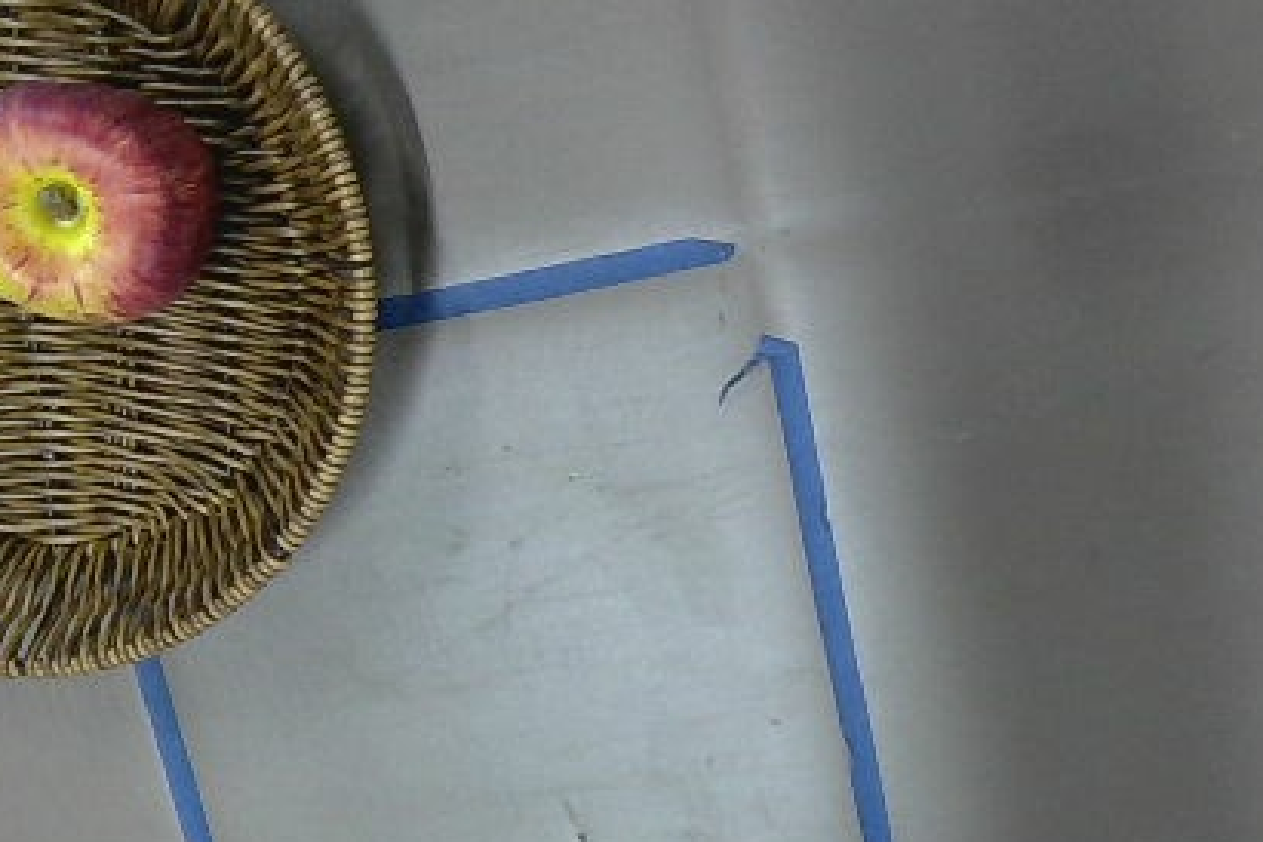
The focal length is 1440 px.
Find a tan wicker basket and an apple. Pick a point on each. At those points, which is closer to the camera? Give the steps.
Tan wicker basket: at (78, 496), depth ≈ 47.3 cm
Apple: at (78, 213), depth ≈ 39.2 cm
Depths: 39.2 < 47.3
Closer to the camera: apple
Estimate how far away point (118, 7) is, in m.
0.436
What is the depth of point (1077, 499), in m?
0.465
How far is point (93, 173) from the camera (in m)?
0.387
